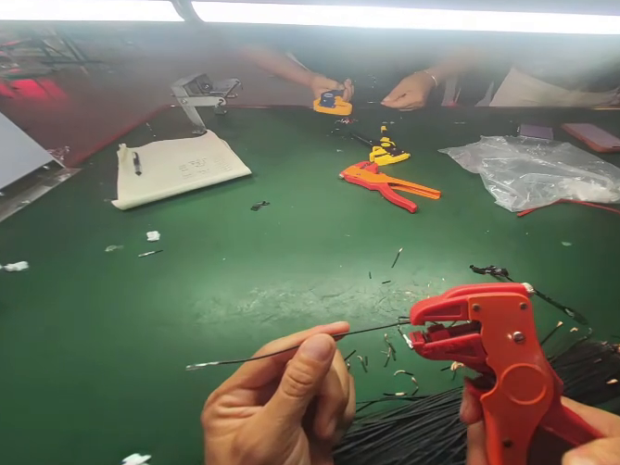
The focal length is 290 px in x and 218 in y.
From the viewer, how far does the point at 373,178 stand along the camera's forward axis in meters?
0.473

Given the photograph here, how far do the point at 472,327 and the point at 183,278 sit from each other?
0.346 metres

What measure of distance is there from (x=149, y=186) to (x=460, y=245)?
0.497m

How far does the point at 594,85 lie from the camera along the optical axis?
0.591 m

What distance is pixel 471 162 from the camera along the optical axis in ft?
1.437

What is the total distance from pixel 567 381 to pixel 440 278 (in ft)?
0.516

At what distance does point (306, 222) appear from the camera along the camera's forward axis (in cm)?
44.5

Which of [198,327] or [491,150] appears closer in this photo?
[198,327]

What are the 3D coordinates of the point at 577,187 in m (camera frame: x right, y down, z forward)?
(0.431, -0.089, 0.373)

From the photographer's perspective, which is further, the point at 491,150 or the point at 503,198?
the point at 491,150

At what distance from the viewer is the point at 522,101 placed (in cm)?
75.9

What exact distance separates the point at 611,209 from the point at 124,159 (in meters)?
0.844

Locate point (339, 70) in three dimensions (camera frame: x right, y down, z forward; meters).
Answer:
(0.061, -0.505, 0.632)

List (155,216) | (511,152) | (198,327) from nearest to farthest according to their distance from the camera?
(198,327) < (511,152) < (155,216)

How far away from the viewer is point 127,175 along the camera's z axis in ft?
1.957

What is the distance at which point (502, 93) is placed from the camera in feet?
2.634

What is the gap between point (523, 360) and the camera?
0.142 m

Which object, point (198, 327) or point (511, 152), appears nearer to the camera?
point (198, 327)

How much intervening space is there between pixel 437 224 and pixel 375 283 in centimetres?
14.4

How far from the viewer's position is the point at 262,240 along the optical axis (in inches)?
17.10

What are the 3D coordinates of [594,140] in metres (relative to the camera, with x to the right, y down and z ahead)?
(0.617, -0.261, 0.472)

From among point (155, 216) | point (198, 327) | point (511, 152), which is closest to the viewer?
point (198, 327)

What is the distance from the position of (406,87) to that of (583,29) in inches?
17.39
